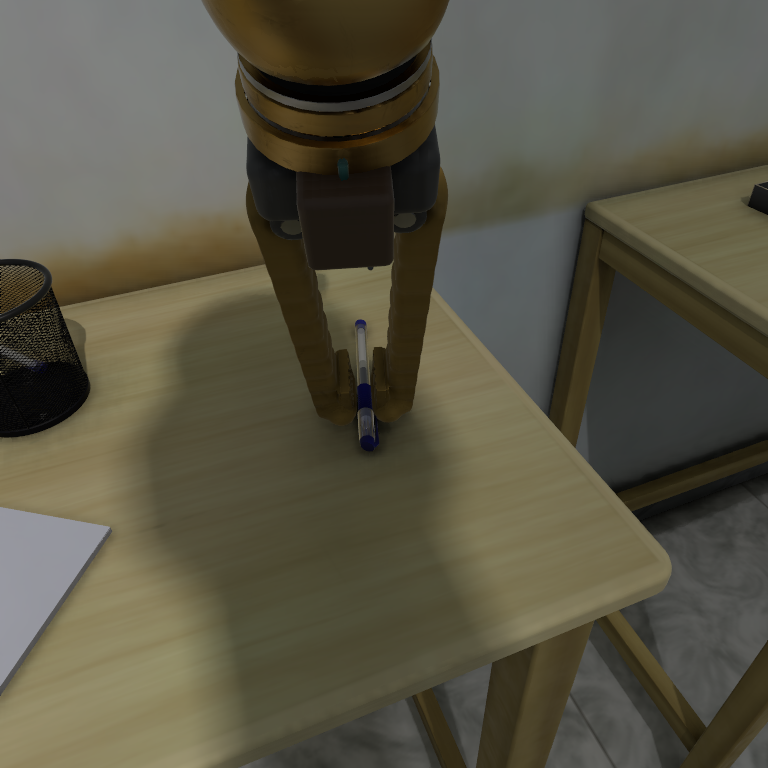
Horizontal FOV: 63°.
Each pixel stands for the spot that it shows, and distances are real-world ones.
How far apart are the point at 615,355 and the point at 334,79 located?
0.864 meters

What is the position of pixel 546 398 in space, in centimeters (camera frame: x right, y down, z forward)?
(24.8, 2.2, 95.7)

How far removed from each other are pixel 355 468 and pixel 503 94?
44.0 cm

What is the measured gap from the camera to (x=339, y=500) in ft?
1.300

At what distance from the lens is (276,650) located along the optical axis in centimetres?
32.1

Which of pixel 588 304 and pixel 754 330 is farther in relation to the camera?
pixel 588 304

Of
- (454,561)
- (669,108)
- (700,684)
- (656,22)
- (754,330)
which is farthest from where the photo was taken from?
(700,684)

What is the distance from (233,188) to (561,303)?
0.465 m

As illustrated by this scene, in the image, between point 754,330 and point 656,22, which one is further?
point 656,22

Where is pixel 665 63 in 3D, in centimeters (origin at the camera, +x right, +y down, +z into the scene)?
(30.9, -35.2, 68.7)

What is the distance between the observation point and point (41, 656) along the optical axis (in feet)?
1.060

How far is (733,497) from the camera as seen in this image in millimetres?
1332

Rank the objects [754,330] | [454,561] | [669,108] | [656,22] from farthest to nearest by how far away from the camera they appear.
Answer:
[669,108] > [656,22] > [754,330] > [454,561]

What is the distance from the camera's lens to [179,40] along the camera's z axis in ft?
1.672

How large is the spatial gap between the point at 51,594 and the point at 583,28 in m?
0.672

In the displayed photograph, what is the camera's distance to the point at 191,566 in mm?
362

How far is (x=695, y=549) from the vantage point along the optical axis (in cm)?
123.5

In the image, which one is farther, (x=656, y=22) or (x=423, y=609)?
(x=656, y=22)

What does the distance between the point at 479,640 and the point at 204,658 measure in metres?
0.141

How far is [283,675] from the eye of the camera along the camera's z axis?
0.311m

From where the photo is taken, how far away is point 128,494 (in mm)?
406

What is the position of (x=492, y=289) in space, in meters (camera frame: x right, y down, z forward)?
(0.137, -0.119, 0.789)

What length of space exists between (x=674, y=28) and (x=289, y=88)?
0.652 m
